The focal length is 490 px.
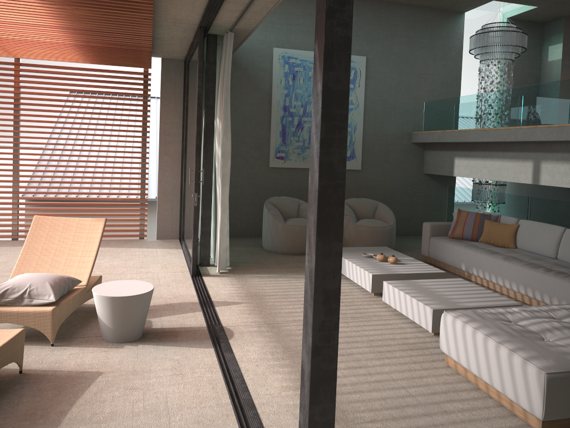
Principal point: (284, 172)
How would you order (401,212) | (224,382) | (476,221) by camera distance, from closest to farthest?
(224,382) < (476,221) < (401,212)

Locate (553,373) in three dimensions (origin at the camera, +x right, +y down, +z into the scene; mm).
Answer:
(1468, 1094, 2688)

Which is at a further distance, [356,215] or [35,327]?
[356,215]

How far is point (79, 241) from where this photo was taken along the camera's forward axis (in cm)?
461

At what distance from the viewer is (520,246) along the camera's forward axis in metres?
6.21

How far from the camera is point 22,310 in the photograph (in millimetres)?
3677

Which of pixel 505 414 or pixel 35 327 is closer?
pixel 505 414

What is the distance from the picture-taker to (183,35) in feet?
20.8

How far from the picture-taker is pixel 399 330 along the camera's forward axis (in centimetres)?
429

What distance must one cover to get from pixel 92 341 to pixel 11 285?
76 cm

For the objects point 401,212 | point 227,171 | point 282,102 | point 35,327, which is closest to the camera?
point 35,327

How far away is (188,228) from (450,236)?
3.60 metres

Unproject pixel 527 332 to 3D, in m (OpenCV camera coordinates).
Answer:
(1.59, 1.05, 3.22)

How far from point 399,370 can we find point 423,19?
24.1 ft

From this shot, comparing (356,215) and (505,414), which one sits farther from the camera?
(356,215)

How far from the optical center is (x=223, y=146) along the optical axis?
600 cm

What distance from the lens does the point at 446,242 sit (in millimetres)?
6563

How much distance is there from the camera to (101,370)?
3.35 metres

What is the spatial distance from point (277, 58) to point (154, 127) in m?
6.85

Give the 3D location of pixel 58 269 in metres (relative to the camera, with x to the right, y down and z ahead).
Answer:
(-2.04, 0.87, 4.43)

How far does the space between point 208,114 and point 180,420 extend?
4.07 metres

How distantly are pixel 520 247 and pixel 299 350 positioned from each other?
3785mm

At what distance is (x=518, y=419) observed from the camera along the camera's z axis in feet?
9.46
